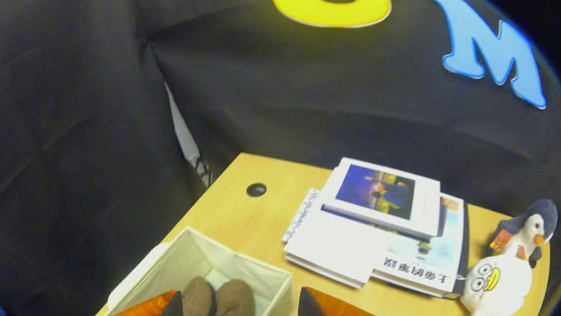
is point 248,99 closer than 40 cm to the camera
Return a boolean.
false
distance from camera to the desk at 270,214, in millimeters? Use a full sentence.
Seen from the camera, the desk at 270,214 lies at a depth of 571 mm.
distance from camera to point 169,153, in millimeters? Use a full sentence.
The camera sees point 169,153 at a depth of 939 mm.
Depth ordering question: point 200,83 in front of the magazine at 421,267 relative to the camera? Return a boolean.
false
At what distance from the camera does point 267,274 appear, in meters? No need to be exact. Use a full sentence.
The depth of point 267,274 is 0.28 m.
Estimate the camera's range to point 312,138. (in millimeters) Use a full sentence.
From the lens, point 312,138 is about 713 mm away.
